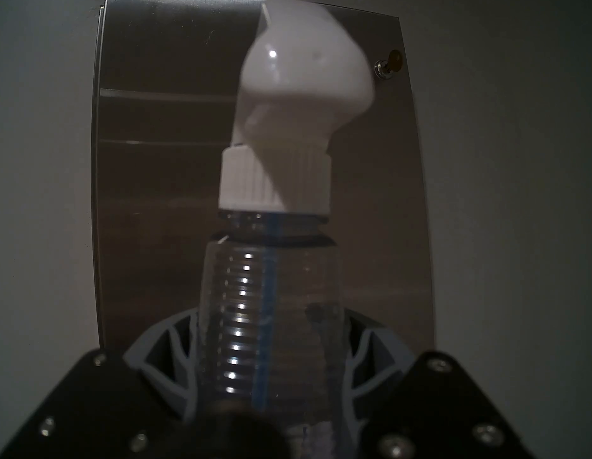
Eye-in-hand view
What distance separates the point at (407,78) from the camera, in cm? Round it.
approximately 32 cm
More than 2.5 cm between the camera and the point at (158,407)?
yes
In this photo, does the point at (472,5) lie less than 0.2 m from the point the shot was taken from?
no
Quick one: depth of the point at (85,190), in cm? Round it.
approximately 26 cm
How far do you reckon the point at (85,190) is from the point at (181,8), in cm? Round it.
approximately 19 cm
